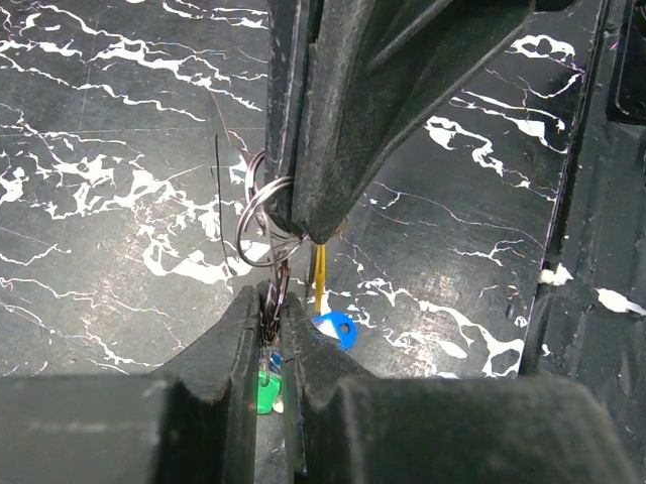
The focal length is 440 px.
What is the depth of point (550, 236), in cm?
25.9
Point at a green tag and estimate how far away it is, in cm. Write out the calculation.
Pixel: (267, 390)
Edge pixels: (267, 413), (269, 373)
Size in pixels = sqrt((269 - 267)^2 + (413 - 373)^2) = 40 px
Actual size ≈ 2.0 cm
Distance = focal length * actual size / size in pixels = 440 * 2.0 / 40 = 22.0 cm
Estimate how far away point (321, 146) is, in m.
0.09
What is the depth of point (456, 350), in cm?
23.3
